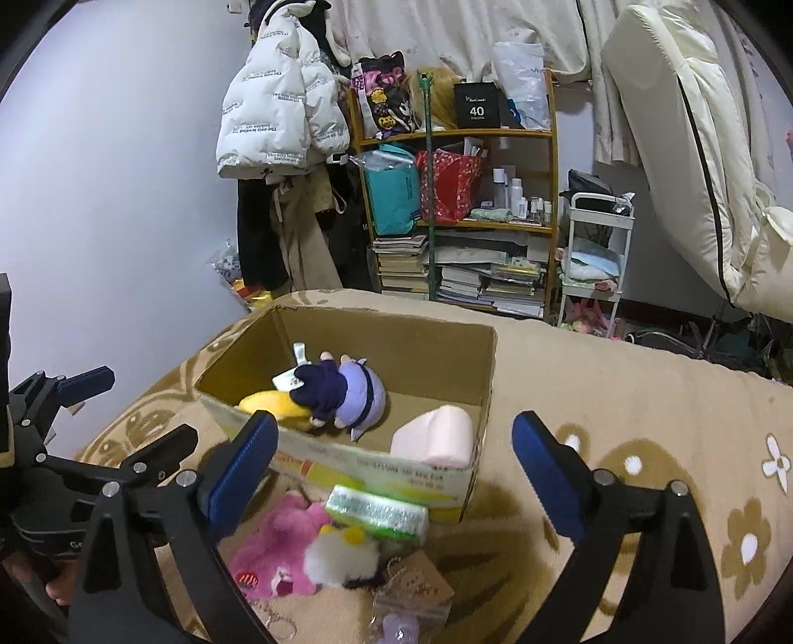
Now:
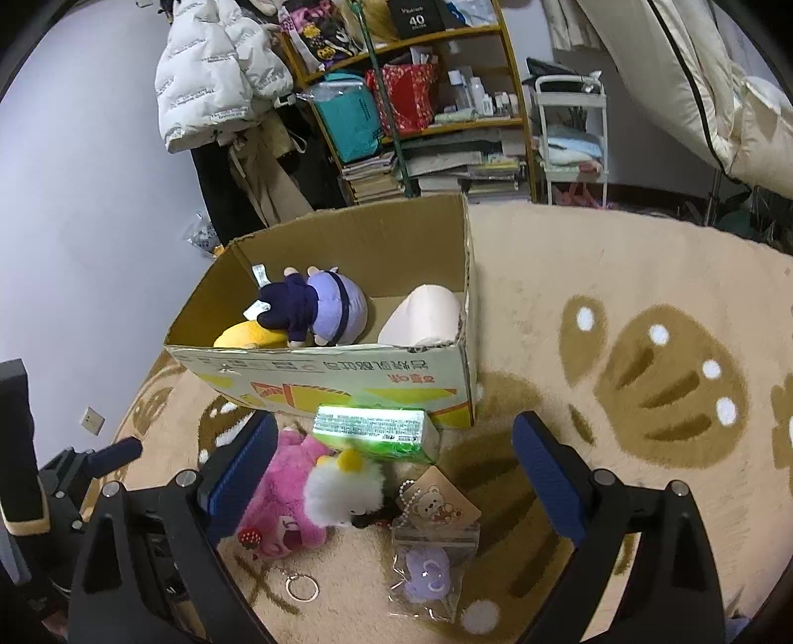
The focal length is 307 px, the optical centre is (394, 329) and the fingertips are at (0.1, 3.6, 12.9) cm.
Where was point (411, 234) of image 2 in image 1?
[441, 351]
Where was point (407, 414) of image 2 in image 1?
[412, 508]
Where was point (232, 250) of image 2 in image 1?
[272, 316]
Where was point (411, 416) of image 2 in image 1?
[415, 510]
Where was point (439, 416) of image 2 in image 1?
[436, 513]
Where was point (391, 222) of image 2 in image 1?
[426, 337]
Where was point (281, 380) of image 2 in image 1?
[306, 456]
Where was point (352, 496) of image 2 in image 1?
[351, 565]
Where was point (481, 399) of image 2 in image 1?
[470, 502]
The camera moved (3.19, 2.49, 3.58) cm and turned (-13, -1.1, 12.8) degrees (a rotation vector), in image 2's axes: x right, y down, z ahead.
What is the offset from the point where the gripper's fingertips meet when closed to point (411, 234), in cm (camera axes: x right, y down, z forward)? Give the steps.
Match in image 1: (441, 351)
Lens distortion: too large to triangulate
Depth by eye ~ 25.4 cm
Right of the camera ~ 1.4 cm
Down from the camera ~ -8.2 cm
Offset = (right, down, depth) - fingertips = (1.4, -8.2, 25.4) - (0.1, 3.6, 12.9) = (1.3, -11.8, 12.5) cm
Between the fingers? no
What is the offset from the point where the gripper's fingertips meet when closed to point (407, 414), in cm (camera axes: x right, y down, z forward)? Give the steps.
Match in image 1: (412, 508)
Lens distortion: too large to triangulate
Depth by eye ~ 17.9 cm
Right of the camera = (x - centre x) * depth / focal length = (407 - 394) * 17.9 / 307 = 0.8 cm
Down from the camera = (y - centre y) * depth / focal length = (414 - 329) * 17.9 / 307 = 5.0 cm
Offset = (right, down, depth) - fingertips = (0.8, 5.0, 17.9) - (0.1, 3.6, 12.9) = (0.7, 1.4, 5.0) cm
Between the fingers? no
